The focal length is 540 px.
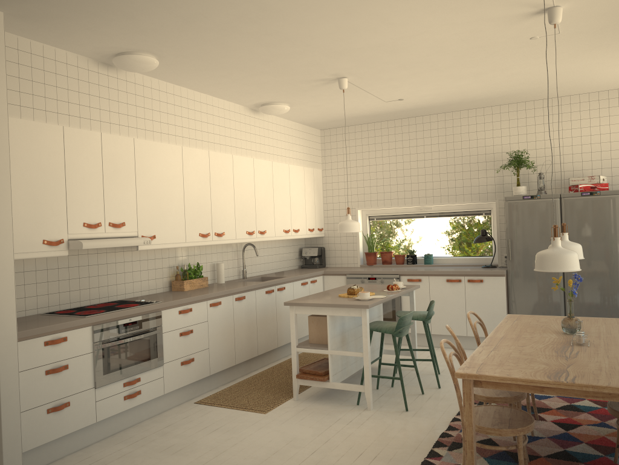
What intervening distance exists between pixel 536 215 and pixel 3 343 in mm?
5153

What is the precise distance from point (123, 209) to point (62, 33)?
1.41m

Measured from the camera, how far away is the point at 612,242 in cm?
555

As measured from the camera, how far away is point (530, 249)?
5922 millimetres

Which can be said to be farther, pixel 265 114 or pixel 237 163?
pixel 265 114

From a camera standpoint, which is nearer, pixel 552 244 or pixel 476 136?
pixel 552 244

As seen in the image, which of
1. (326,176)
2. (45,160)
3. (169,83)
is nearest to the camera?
(45,160)

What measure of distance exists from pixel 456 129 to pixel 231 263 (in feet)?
10.7

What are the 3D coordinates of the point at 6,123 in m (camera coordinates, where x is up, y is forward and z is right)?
(0.64, 3.29, -1.86)

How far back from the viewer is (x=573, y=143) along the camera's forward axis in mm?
6169

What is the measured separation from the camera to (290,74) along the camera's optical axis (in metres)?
4.86

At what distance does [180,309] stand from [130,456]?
1.33 m

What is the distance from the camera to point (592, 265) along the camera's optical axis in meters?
5.64

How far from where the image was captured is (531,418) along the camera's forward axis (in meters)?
2.92

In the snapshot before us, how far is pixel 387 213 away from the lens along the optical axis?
740 centimetres

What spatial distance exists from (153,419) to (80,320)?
3.77 ft

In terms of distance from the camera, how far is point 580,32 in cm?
409

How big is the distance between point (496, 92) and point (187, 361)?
4282 millimetres

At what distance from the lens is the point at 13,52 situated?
3645 mm

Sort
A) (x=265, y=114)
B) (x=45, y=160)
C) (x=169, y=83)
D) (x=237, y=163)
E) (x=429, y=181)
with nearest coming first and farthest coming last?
(x=45, y=160), (x=169, y=83), (x=237, y=163), (x=265, y=114), (x=429, y=181)

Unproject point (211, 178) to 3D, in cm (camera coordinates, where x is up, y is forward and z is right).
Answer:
(51, 547, -100)

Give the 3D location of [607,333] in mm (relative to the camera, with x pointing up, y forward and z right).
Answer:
(-660, 3385, 1884)
